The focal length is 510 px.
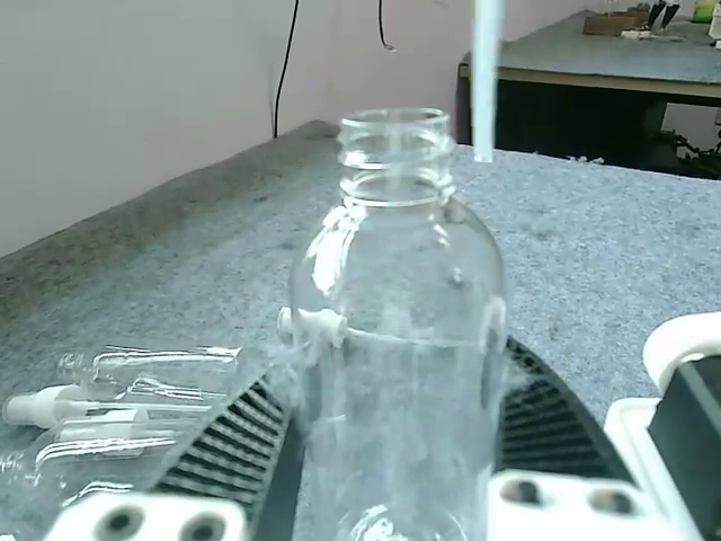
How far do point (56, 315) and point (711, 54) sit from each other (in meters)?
1.30

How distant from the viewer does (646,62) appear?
1.03 meters

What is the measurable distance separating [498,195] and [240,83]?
33.5cm

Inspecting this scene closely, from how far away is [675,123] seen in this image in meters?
1.46

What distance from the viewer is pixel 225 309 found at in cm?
36.7

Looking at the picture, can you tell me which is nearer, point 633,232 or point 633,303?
point 633,303

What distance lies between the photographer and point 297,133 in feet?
2.34

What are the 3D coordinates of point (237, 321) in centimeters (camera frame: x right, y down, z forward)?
(-8.5, 3.6, 35.4)

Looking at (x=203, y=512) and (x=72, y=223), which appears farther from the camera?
(x=72, y=223)

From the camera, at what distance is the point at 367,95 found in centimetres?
82.1

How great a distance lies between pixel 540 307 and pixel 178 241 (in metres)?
0.31

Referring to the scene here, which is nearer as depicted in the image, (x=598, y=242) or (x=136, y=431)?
(x=136, y=431)

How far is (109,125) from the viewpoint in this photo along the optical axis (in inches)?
19.47

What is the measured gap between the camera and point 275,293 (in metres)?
0.38

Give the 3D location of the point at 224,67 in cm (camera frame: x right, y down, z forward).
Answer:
(-15.5, -23.3, 58.7)

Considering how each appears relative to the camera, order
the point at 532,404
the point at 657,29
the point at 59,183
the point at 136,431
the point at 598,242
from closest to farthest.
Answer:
the point at 532,404 → the point at 136,431 → the point at 598,242 → the point at 59,183 → the point at 657,29

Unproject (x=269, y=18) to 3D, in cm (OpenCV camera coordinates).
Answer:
(-10.9, -30.6, 62.2)

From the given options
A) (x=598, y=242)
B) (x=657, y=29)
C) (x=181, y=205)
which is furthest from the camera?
(x=657, y=29)

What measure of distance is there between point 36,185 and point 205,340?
0.816ft

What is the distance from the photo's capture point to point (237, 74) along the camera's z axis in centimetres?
60.6

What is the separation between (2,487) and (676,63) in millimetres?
1228

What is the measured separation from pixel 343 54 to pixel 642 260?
52.6 cm

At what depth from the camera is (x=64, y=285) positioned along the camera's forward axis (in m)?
0.40
